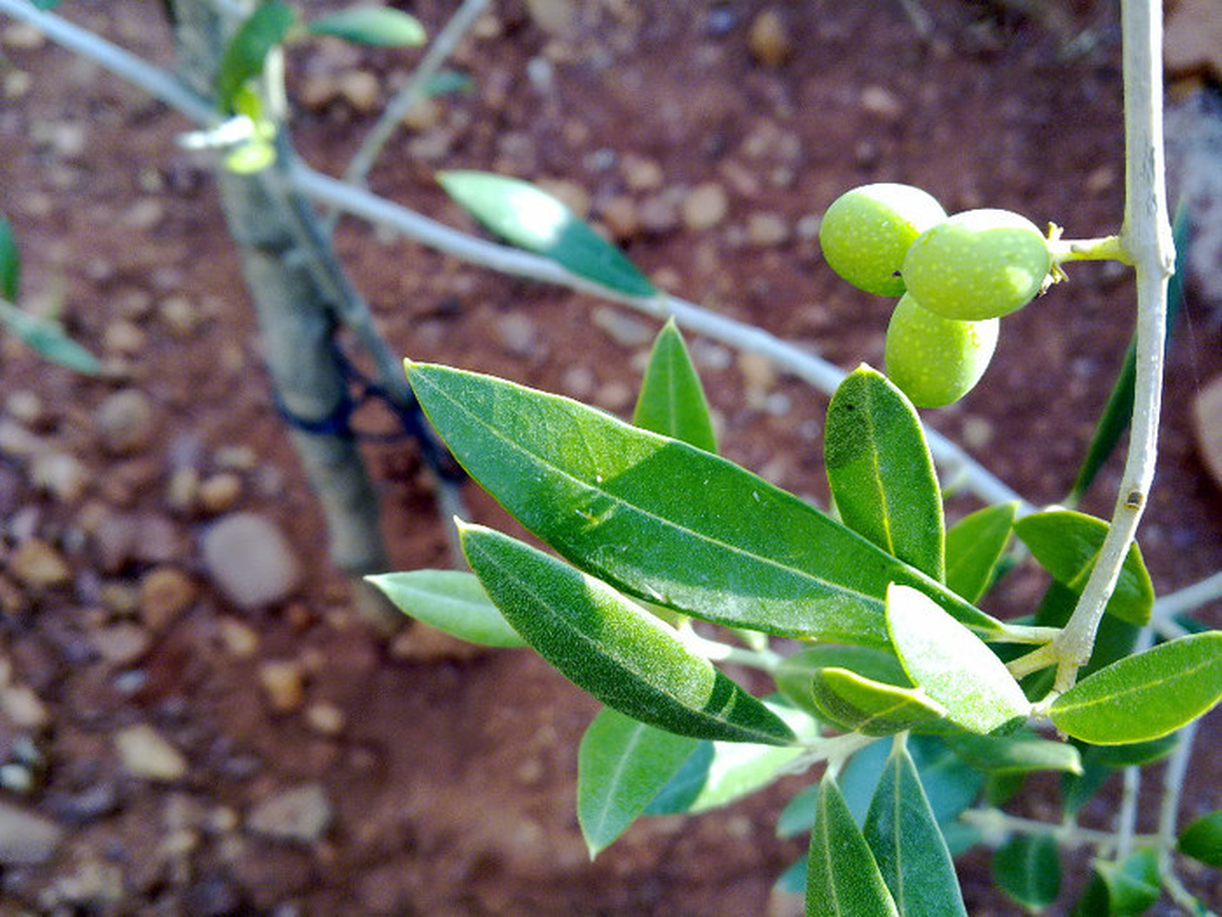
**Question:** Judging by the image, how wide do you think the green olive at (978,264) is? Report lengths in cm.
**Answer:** 1.1 cm.

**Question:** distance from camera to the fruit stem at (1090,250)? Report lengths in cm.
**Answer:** 13.4 cm.

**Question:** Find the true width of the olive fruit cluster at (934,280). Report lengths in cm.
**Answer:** 2.3 cm.

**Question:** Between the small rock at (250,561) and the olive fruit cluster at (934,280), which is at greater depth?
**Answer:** The small rock.

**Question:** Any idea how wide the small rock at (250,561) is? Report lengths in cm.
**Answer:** 3.3 cm.

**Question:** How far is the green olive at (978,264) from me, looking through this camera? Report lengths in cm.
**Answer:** 13.2 cm.

